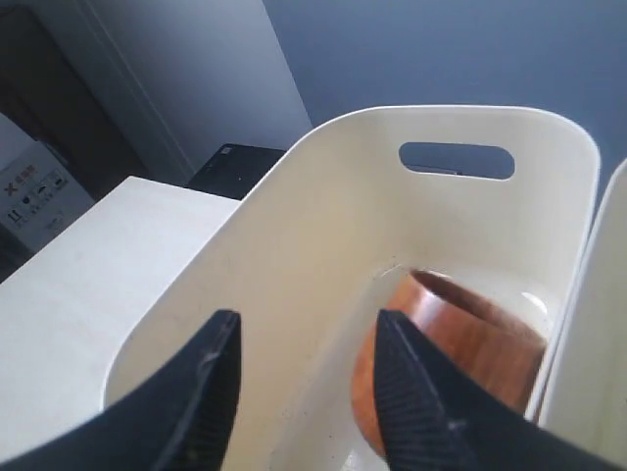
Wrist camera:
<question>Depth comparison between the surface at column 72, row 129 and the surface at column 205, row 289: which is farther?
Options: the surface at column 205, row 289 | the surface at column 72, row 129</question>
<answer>the surface at column 72, row 129</answer>
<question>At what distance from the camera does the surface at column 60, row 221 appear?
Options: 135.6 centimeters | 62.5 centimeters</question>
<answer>135.6 centimeters</answer>
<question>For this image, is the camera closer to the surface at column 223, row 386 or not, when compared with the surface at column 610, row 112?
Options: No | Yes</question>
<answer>Yes</answer>
